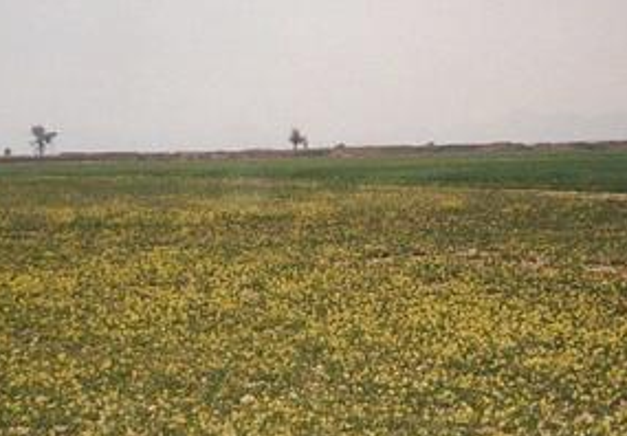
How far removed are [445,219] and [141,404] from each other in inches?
1419

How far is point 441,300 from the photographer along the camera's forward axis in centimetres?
2497

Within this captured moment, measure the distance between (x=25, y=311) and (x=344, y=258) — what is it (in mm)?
13609

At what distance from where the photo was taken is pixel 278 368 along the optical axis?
60.2 ft

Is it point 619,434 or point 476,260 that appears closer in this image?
point 619,434

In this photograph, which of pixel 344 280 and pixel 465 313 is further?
pixel 344 280

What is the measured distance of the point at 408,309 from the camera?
23.8 metres

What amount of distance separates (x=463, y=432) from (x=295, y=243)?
86.1ft

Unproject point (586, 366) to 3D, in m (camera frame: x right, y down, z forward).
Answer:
(6.09, 3.30, 17.47)

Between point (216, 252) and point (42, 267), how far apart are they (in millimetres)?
7376

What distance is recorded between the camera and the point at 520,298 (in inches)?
982

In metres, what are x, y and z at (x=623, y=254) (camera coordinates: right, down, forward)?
(13.10, 1.52, 33.38)

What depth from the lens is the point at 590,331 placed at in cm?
2043

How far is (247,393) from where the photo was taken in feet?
55.1

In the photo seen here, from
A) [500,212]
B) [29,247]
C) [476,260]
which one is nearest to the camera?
[476,260]

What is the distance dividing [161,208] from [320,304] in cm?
3876

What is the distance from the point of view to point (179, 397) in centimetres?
1668

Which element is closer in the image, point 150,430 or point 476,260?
point 150,430

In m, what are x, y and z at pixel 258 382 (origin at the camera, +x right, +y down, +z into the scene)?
(-1.17, 3.56, 17.51)

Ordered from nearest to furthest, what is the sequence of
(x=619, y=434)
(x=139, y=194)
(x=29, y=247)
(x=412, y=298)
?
(x=619, y=434) → (x=412, y=298) → (x=29, y=247) → (x=139, y=194)

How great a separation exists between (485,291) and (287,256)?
1137cm

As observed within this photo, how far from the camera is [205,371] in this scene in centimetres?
1846

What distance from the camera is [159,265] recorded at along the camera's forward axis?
3373cm
